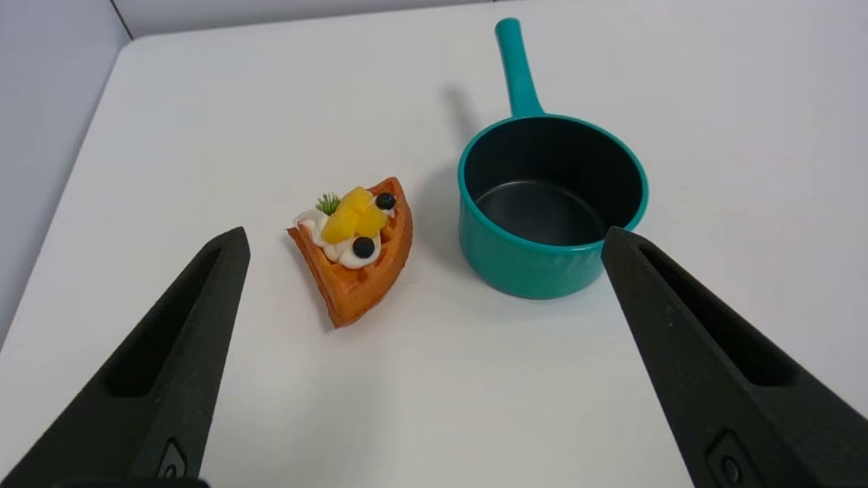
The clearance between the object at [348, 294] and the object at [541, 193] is 31 mm.
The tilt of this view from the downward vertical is 36 degrees.
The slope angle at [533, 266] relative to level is 85 degrees.
